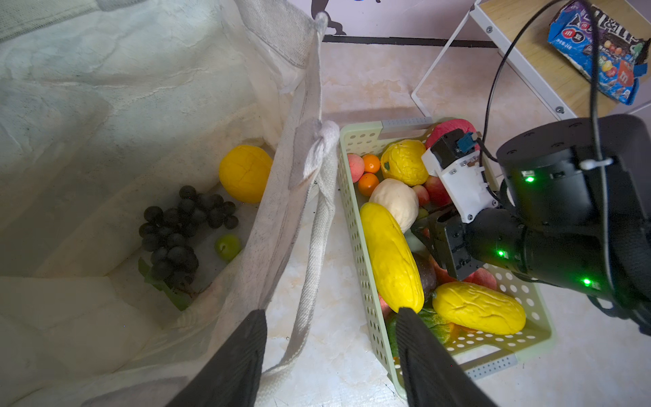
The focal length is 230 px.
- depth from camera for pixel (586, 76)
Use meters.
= 0.282
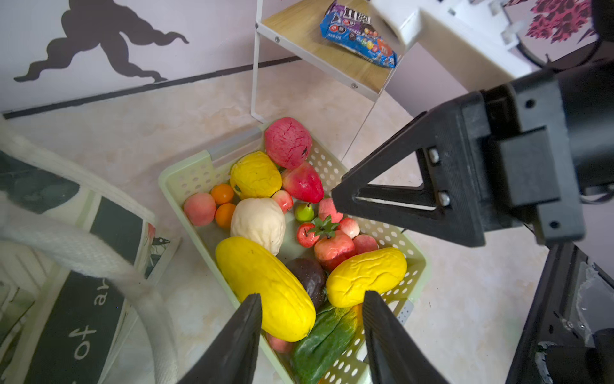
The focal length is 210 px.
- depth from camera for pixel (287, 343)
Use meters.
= 0.226
